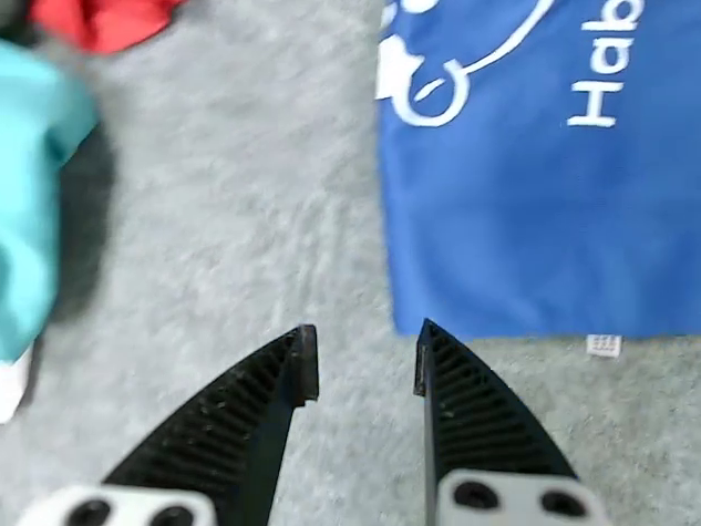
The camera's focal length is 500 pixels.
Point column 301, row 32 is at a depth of 0.21m.
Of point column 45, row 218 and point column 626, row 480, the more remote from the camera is point column 626, row 480.
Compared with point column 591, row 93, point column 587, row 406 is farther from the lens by 0.04m.
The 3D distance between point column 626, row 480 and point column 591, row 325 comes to 0.09m.
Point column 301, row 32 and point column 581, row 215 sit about 0.14m from each other.
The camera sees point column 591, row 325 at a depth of 0.24m.
